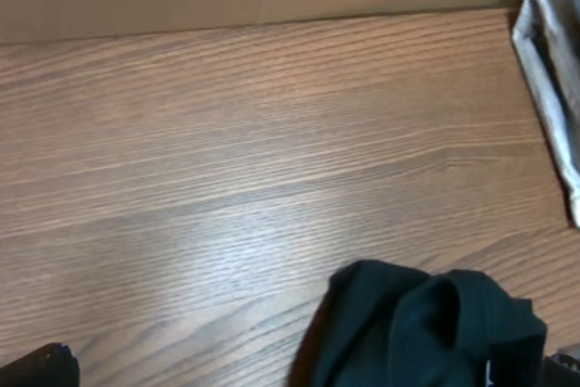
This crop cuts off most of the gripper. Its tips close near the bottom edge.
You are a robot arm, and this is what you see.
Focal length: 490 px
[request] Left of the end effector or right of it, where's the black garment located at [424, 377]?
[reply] Right
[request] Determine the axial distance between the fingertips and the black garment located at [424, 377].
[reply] 233 millimeters
